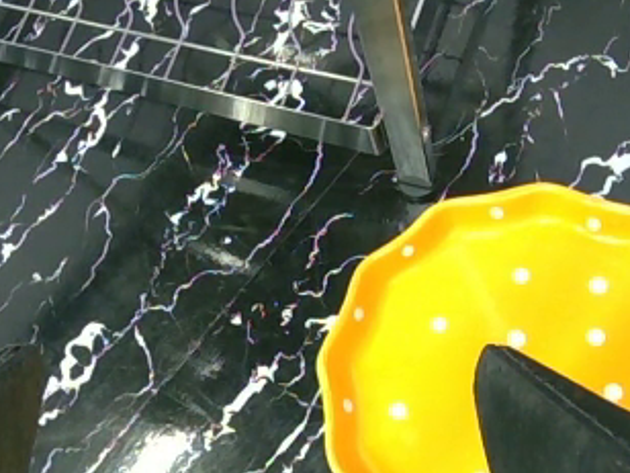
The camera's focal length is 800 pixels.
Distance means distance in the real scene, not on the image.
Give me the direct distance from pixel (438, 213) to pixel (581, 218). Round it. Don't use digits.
Seven centimetres
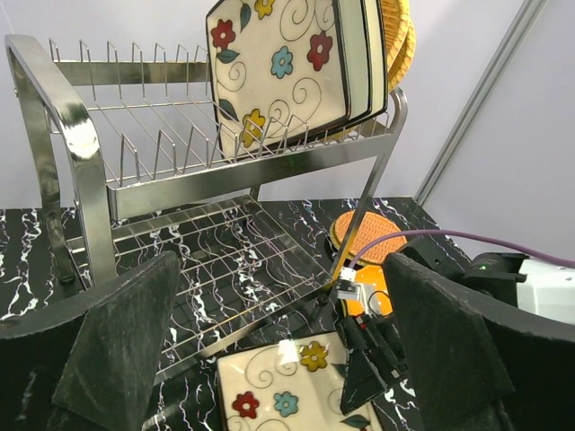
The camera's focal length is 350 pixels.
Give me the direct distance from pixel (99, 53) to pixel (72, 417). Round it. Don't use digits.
Sixty-three centimetres
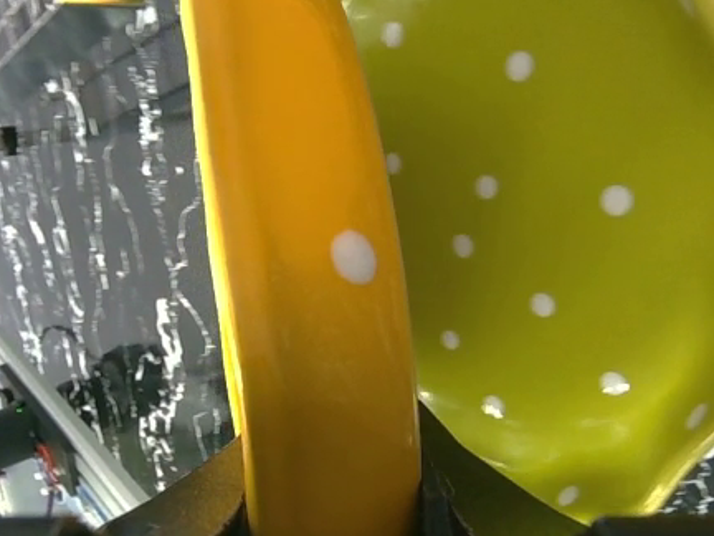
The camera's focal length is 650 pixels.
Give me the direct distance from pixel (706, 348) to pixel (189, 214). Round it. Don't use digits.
Twenty-six centimetres
